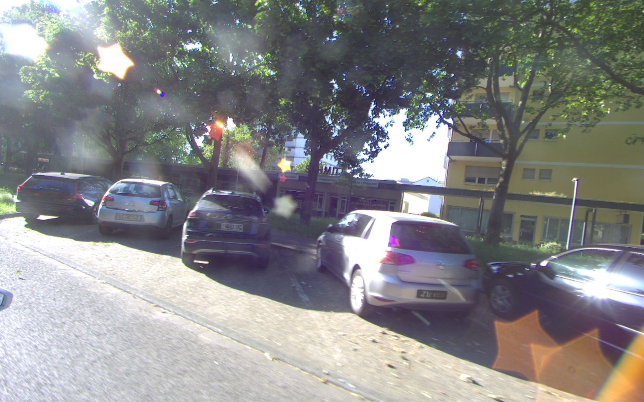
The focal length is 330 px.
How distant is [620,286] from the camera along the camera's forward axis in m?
3.79

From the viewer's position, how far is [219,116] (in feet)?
35.8

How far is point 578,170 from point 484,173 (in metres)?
5.80

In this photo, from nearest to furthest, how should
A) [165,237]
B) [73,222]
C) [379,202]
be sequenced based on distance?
[165,237] → [73,222] → [379,202]

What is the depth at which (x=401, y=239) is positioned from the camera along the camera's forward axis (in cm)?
433

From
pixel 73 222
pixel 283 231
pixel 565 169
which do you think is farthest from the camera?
pixel 565 169

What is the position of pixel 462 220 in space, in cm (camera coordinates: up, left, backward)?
(-81, -1105, -2641)

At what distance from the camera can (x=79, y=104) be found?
18853 millimetres

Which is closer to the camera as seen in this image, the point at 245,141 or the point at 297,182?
the point at 297,182

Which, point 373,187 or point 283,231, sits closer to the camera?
point 283,231

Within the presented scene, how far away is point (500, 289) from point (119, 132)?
24880mm

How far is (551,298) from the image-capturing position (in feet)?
14.5

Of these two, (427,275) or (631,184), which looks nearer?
(427,275)

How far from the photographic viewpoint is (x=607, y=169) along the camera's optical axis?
2204 cm

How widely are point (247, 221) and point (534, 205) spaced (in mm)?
24322

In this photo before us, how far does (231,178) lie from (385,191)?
17348 millimetres

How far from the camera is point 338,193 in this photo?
29.5 m

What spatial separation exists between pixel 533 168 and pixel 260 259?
24.3 metres

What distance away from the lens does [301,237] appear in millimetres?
12024

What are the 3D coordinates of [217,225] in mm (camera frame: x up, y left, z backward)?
(-283, 1935, -6064)

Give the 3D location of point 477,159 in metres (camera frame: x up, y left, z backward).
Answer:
(3.69, -11.71, -25.25)

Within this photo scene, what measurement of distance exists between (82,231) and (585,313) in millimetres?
10912

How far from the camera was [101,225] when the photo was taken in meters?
8.23
